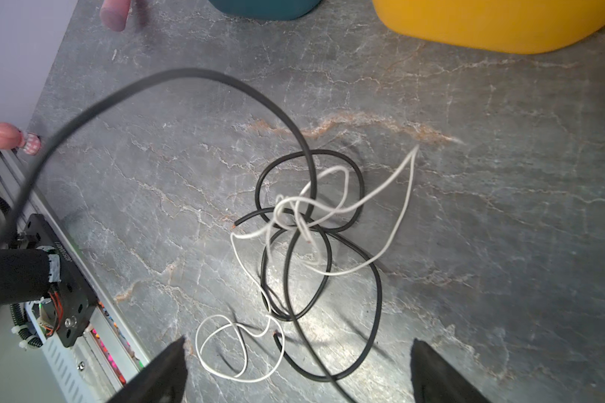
If a printed copy of the photo were rotated by 180 degrees once, where would the yellow bin seen at <512, 24> be, left or right? left
Sweeping your eyes across from the right edge, would the yellow bin seen at <512, 24> be seen before or after the midpoint? before
